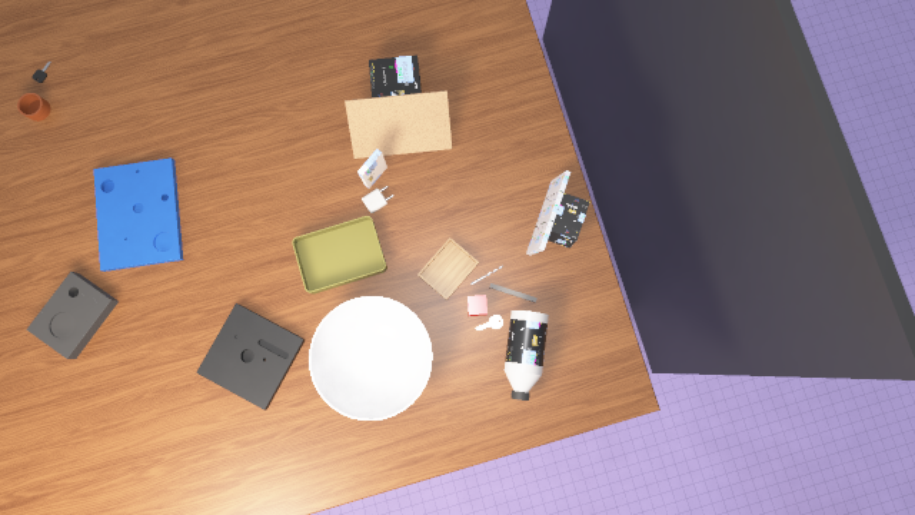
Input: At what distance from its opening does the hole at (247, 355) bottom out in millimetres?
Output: roughly 12mm
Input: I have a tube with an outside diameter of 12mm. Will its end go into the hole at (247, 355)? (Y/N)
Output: Y
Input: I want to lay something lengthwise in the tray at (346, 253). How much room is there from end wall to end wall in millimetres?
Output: roughly 138mm
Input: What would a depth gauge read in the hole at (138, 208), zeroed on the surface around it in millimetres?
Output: roughly 6mm
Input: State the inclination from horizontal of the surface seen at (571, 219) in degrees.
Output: roughly 0°
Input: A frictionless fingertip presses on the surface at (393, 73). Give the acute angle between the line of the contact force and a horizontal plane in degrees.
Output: roughly 90°
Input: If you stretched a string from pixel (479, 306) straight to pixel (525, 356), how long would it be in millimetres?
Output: roughly 115mm
